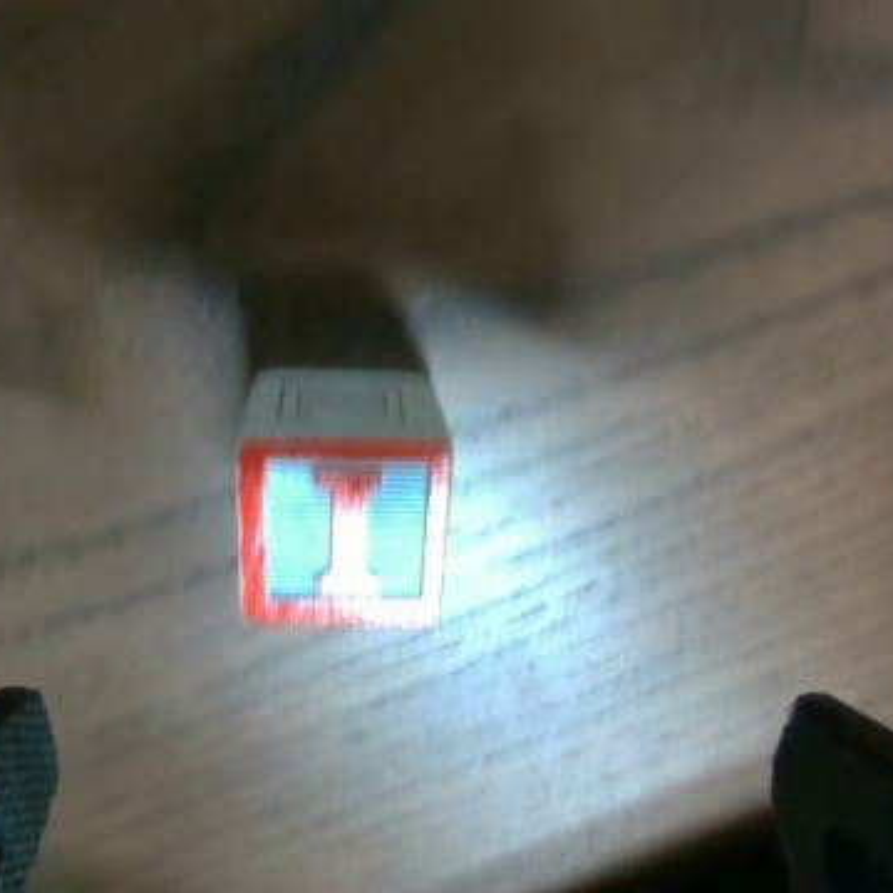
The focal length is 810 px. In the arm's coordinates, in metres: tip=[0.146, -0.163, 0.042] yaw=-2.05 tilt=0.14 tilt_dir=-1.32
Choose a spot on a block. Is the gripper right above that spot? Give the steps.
Block: at (343, 457)
Going straight down, the gripper lands at: (384, 620)
Gap right in the image ≈ -0.005 m
Gap up in the image ≈ 0.025 m
Image right, in the arm's axes = (cos(yaw), sin(yaw)) = (cos(-2.05), sin(-2.05)) = (-0.461, -0.887)
Image up, in the arm's axes = (-sin(yaw), cos(yaw)) = (0.887, -0.461)
Move = gap right × image right + gap up × image up = -0.005 × (-0.461, -0.887) + 0.025 × (0.887, -0.461) = (0.024, -0.007) m
New position = tip + move = (0.146, -0.163) + (0.024, -0.007) = (0.170, -0.170) m
Length of the move = √(0.024² + (-0.007)²) = 0.025 m
Lined up (within 0.02 m)? 0.025 ≥ 0.02, so no
